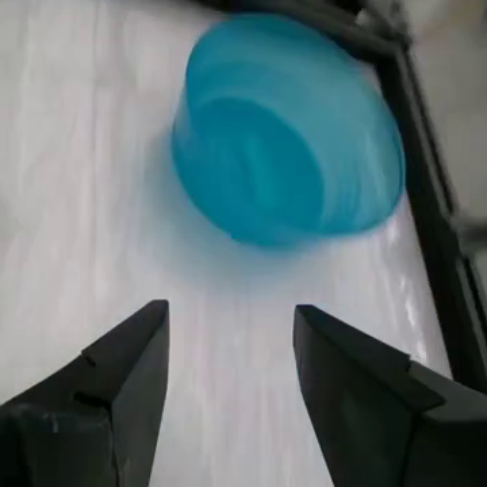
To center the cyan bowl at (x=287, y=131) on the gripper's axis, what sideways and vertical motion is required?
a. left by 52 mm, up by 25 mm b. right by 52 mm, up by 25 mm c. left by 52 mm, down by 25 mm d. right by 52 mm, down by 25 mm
b
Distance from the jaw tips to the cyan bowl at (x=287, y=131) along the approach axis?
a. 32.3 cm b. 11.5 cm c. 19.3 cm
c
